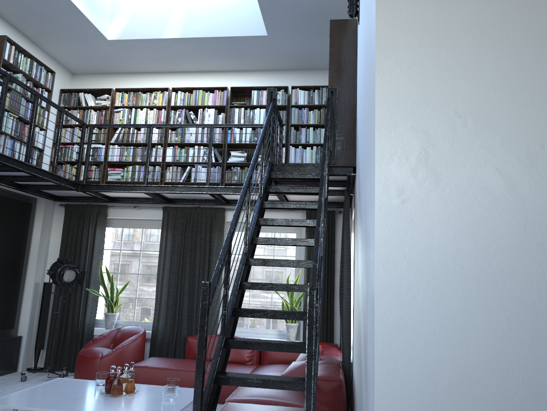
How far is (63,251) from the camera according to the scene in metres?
6.96

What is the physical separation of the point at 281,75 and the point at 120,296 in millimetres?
4081

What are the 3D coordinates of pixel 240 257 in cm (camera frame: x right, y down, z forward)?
(-48, 103, 686)

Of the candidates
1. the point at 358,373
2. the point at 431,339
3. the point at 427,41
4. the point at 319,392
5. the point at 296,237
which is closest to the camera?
the point at 431,339

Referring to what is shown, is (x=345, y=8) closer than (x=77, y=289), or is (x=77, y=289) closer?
(x=345, y=8)

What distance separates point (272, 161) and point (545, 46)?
2.91m

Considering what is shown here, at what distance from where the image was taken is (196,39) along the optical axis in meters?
6.39

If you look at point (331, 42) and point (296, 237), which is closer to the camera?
point (331, 42)

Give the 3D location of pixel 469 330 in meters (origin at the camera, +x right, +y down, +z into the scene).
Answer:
(0.78, 0.57, 1.87)

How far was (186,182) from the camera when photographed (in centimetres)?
674

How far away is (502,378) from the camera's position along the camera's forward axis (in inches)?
71.8

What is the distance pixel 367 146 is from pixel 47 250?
6.00 meters

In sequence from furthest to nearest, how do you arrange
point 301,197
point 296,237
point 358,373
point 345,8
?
point 296,237 > point 301,197 > point 345,8 > point 358,373

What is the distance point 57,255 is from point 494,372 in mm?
6676

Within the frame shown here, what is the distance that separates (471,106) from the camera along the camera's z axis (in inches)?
80.9

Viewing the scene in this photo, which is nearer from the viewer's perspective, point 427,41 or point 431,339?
point 431,339

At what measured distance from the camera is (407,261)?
6.42 ft

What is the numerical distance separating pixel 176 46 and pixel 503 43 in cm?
529

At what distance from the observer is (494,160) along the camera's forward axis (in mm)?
1993

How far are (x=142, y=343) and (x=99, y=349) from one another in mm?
524

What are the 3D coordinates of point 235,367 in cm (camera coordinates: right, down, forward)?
(-44, 213, 558)

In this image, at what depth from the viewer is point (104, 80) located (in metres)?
7.59

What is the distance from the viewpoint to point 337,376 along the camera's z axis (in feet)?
13.4
